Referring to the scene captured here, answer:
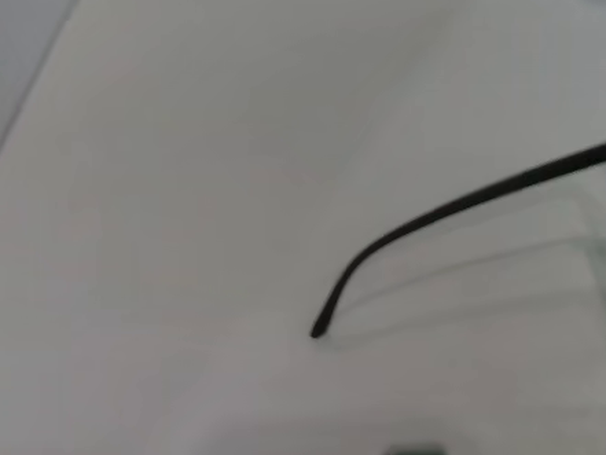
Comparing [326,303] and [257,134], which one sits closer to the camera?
[326,303]

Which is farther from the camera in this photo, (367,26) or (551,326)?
(367,26)

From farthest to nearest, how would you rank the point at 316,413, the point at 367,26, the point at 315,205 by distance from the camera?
the point at 367,26, the point at 315,205, the point at 316,413

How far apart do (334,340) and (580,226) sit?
0.12 m

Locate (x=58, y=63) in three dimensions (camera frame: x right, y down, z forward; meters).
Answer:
(-0.164, -0.110, 0.561)

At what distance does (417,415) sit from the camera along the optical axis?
0.32 meters

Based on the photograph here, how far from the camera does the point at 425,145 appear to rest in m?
0.43

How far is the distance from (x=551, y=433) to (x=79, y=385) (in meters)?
0.20

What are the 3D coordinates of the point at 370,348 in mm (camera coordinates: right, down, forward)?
(28, 51, 350)

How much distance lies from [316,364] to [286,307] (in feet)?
0.12

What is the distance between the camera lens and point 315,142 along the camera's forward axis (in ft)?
1.48

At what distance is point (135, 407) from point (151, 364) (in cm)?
2.2

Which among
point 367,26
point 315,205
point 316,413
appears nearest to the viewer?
point 316,413

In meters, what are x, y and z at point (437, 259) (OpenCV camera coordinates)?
(0.059, 0.014, 0.375)

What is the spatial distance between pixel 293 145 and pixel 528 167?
0.404ft

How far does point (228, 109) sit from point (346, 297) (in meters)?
0.17

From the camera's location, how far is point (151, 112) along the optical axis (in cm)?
50.8

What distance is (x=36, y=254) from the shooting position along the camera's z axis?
441 mm

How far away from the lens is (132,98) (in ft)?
1.72

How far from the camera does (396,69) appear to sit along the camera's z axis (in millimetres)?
480

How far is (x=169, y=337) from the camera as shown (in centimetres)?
37.9

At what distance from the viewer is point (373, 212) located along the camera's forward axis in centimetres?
40.5

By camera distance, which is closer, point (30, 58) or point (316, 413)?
point (316, 413)
